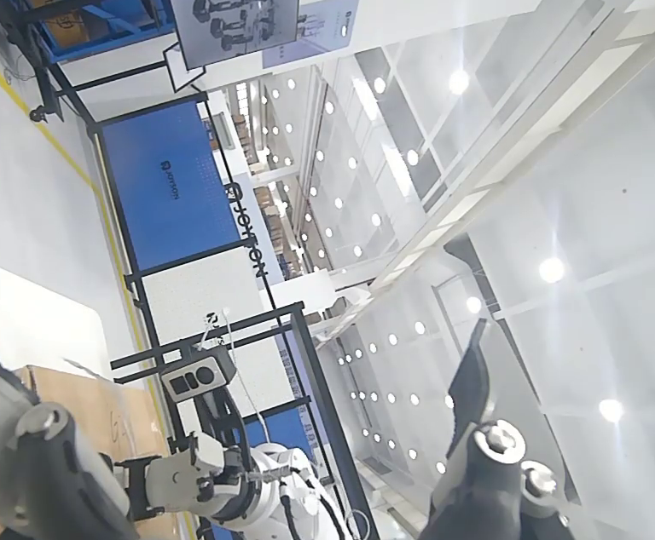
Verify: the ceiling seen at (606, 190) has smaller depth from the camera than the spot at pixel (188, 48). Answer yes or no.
No.
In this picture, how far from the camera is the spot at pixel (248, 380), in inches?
Approximately 125.1 inches.
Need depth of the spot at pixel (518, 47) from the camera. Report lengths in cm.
About 478.4 centimetres.
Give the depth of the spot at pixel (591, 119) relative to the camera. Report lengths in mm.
That's 4737 millimetres.
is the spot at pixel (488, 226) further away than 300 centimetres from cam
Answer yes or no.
Yes.
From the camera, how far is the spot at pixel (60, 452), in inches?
The depth is 2.6 inches.
